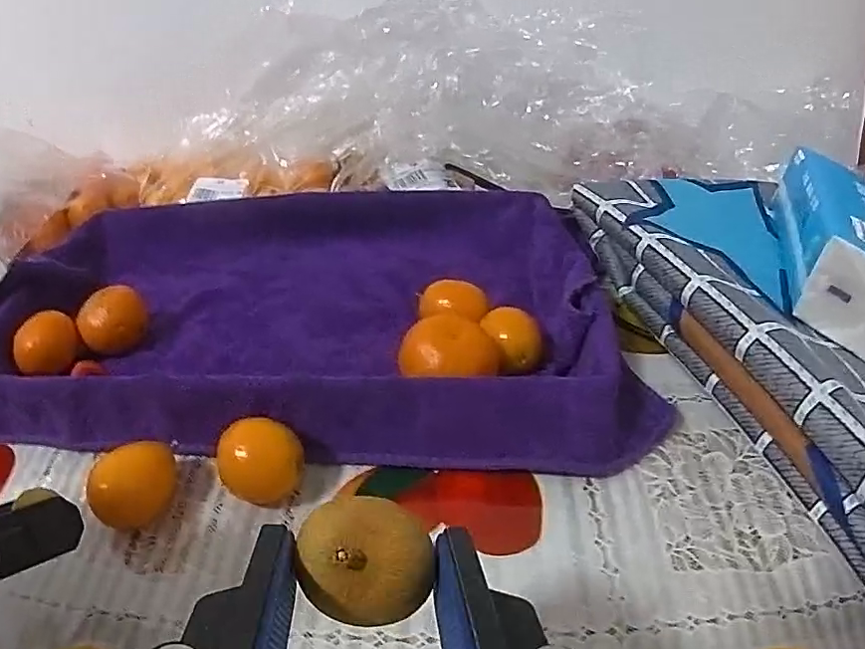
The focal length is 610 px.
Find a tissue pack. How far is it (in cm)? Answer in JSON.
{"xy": [863, 285], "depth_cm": 23.5}
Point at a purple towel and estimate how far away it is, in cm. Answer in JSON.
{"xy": [283, 308], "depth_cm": 35.1}
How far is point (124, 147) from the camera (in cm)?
53.4
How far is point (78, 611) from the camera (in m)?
0.204
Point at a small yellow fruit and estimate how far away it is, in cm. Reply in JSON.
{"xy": [365, 558], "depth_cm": 11.0}
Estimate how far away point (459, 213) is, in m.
0.394
